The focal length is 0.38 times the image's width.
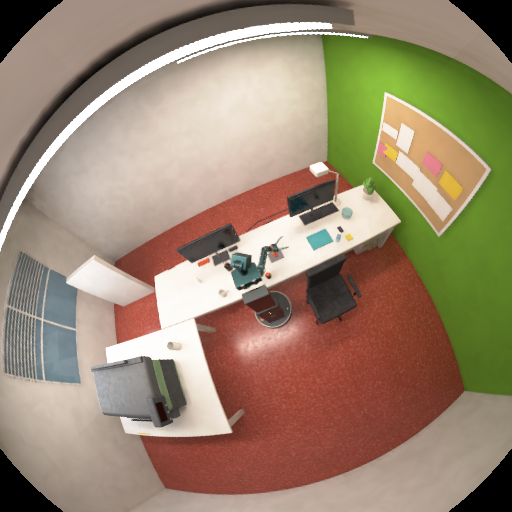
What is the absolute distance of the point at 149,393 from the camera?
1.375 m

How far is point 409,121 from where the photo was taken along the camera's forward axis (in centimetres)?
138.2

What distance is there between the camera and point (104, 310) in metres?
3.241

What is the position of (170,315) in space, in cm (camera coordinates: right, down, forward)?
(-115.9, 80.7, 235.7)

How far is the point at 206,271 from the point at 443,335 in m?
3.953

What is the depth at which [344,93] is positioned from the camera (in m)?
2.123

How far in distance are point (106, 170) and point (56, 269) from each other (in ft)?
7.019

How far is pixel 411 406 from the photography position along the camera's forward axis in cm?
159.2

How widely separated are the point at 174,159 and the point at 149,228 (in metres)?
1.782

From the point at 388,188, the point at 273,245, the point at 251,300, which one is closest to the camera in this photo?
the point at 251,300

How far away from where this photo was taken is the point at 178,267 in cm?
266.4

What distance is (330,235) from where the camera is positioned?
7.680 ft

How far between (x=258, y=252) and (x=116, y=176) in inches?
111.11

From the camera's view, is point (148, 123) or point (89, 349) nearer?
point (148, 123)

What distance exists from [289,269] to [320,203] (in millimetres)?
918

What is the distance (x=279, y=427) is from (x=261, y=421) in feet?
0.933

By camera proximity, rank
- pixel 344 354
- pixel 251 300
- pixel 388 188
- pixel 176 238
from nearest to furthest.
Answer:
pixel 251 300
pixel 344 354
pixel 388 188
pixel 176 238

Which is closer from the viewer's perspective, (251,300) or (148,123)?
(251,300)

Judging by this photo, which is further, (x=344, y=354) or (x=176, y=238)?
(x=176, y=238)

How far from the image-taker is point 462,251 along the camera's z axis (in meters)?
1.405

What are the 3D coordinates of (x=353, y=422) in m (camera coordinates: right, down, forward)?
(1.406, 2.401, 1.787)

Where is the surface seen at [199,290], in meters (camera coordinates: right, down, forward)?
(-0.739, 0.451, 2.424)

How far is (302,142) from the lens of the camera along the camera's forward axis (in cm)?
339.6
